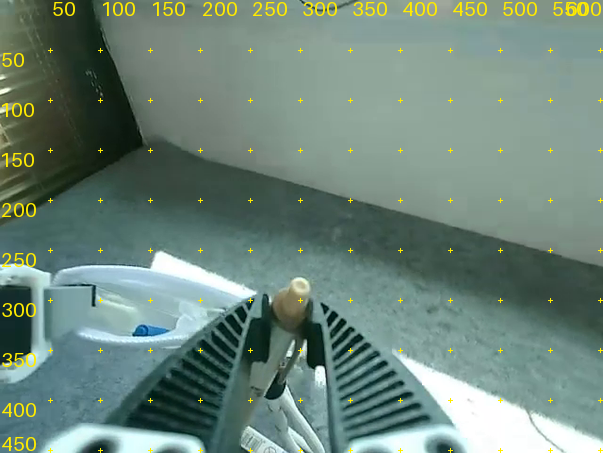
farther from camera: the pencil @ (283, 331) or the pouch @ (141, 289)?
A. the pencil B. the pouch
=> B. the pouch
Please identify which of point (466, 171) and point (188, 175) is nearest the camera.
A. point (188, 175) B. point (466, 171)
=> B. point (466, 171)
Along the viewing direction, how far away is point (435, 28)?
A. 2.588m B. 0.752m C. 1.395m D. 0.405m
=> D. 0.405m
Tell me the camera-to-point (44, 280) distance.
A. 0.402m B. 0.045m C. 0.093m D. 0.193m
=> D. 0.193m
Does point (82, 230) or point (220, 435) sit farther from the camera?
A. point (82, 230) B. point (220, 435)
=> A. point (82, 230)
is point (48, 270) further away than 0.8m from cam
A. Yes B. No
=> B. No
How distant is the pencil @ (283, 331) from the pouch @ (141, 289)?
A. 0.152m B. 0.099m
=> A. 0.152m
